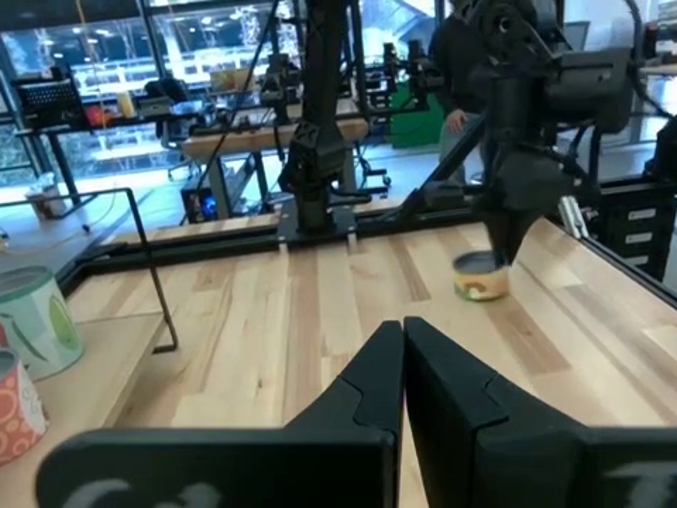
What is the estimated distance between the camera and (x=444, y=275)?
579 mm

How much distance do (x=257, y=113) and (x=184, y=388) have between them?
6.065 feet

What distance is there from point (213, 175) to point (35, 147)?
254.6 cm

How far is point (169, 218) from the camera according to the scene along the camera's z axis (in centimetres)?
308.6

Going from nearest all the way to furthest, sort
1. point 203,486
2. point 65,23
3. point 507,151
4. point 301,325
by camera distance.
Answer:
point 203,486
point 507,151
point 301,325
point 65,23

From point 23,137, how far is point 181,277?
3.74 meters

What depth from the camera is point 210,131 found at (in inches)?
77.46

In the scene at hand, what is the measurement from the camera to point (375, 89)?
2251mm

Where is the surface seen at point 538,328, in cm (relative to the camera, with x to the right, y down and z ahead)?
(20.3, 7.5, 45.4)

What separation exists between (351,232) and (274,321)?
22.6cm

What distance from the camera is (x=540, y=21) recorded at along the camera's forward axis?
1.326 ft

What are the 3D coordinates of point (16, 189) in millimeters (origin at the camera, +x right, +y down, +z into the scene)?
(-2547, -507, 3692)

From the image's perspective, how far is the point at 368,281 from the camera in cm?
59.0

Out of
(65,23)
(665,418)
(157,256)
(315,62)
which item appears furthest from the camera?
(65,23)

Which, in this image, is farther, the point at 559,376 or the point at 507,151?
the point at 507,151

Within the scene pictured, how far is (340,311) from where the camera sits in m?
0.53

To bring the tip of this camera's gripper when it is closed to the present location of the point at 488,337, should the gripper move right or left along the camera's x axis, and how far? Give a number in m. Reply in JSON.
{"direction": "right", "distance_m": 0.136}

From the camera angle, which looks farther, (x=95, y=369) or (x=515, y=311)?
(x=515, y=311)

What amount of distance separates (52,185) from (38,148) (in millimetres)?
305

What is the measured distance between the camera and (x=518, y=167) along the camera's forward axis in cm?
44.0

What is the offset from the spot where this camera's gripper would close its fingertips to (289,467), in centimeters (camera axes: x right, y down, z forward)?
(-1.8, -0.3, -7.3)

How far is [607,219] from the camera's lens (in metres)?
0.74

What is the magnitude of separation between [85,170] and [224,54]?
1.40 m

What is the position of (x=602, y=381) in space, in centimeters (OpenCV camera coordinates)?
(22.4, 10.8, 37.4)

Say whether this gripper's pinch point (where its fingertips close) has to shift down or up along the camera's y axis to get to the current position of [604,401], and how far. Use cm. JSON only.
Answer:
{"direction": "down", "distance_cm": 9.8}

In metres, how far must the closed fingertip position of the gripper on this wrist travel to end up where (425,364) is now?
0.03

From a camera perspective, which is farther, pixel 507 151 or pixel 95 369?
pixel 507 151
